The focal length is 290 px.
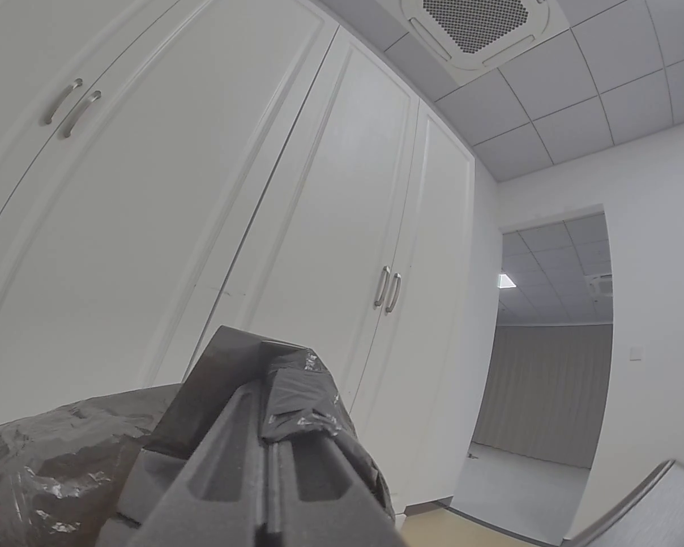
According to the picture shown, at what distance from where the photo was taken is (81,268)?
1.106 feet

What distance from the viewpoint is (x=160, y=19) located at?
407 mm

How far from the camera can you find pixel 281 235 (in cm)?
57.9

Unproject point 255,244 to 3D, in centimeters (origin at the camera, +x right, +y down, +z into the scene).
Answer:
(-16.5, -5.4, 54.0)

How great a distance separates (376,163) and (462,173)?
50.7cm

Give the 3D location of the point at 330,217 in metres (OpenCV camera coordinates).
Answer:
(-0.025, -0.126, 0.664)

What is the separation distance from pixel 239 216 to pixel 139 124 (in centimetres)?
25.8

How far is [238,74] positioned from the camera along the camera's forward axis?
20.85 inches

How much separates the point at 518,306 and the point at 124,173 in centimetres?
626.2

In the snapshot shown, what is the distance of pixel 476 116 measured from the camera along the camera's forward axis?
6.848ft

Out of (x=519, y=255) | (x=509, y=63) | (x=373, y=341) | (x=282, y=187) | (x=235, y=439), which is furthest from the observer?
(x=519, y=255)

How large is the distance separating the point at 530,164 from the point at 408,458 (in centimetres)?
259.9

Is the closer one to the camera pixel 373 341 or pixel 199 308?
pixel 199 308

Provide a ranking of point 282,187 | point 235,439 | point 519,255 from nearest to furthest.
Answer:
point 235,439 → point 282,187 → point 519,255

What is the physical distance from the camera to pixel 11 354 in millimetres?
256

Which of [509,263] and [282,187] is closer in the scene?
[282,187]

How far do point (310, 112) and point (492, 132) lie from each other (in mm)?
2171

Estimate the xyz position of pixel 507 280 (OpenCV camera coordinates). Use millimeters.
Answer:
(2624, 148, 4539)

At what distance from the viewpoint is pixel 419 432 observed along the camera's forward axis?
2.818 ft

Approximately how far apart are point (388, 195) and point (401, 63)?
1.65 m

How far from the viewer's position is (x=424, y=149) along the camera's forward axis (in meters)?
0.95

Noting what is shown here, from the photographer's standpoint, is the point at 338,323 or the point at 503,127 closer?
the point at 338,323

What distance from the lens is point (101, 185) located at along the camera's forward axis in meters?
0.35
